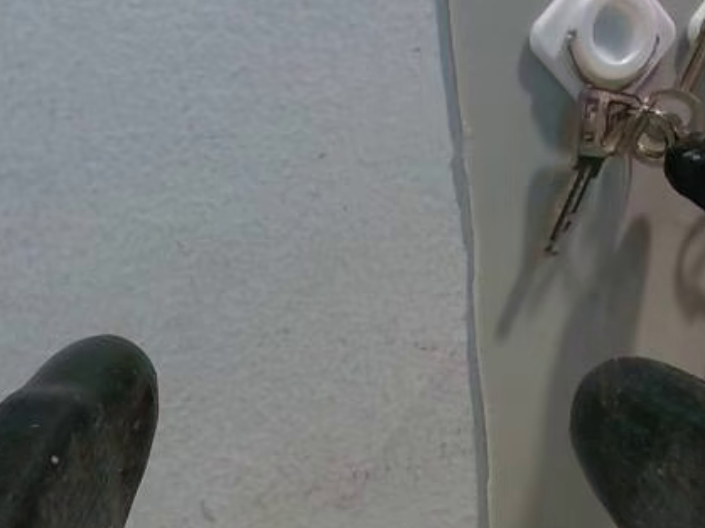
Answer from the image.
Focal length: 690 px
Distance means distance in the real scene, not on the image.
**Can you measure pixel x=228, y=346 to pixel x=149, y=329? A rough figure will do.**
~3 centimeters

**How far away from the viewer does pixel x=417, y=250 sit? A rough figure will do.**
~24 centimeters

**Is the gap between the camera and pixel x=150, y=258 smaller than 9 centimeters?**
no

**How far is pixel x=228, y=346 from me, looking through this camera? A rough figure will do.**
~23 centimeters

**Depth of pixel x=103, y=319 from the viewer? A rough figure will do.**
~21 centimeters

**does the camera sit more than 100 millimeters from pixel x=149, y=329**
yes

